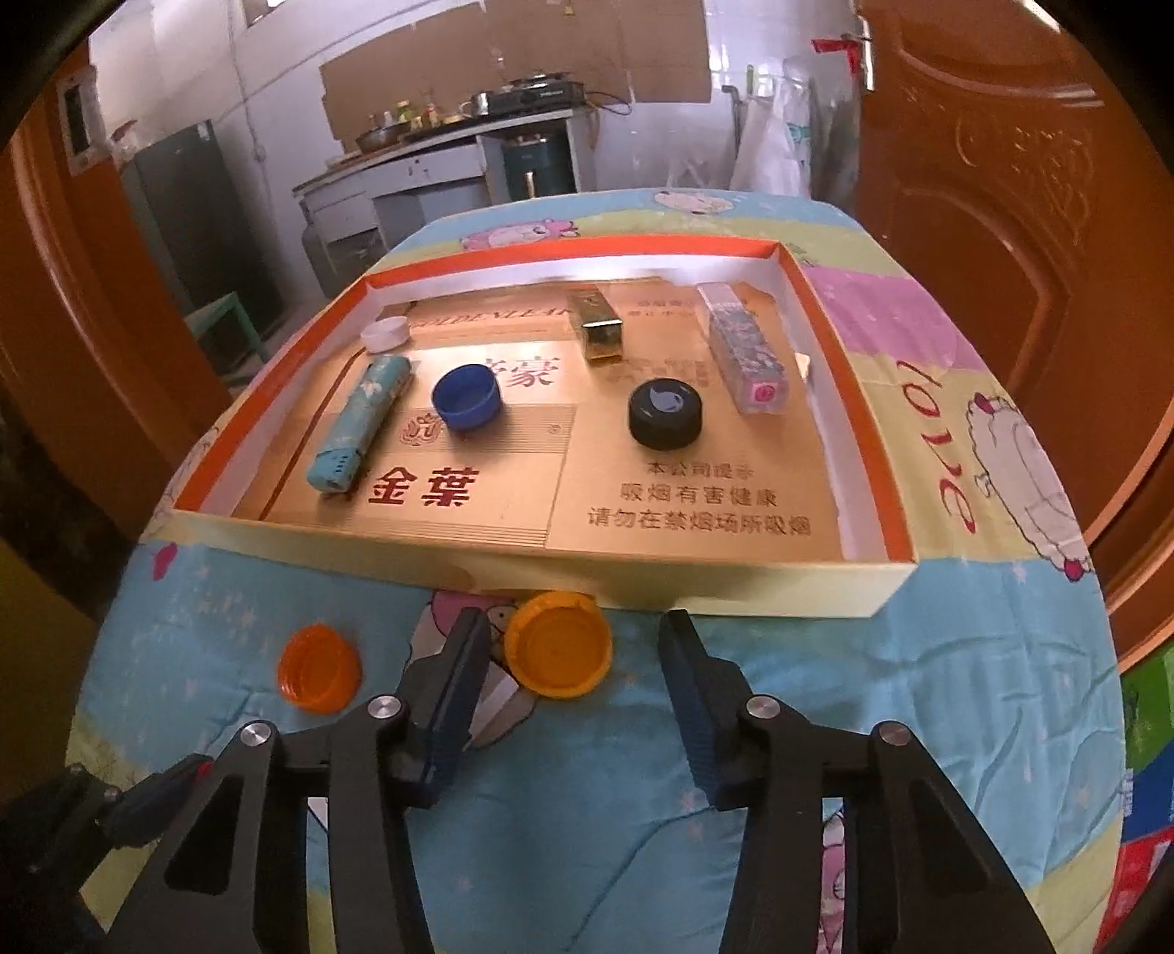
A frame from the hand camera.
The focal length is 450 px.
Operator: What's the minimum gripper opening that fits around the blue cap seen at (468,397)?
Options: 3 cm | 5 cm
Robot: 3 cm
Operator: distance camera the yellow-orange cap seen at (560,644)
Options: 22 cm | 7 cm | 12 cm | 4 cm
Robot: 12 cm
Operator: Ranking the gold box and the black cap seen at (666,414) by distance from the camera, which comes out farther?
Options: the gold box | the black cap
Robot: the gold box
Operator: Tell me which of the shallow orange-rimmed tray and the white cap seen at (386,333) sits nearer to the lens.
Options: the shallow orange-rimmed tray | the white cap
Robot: the shallow orange-rimmed tray
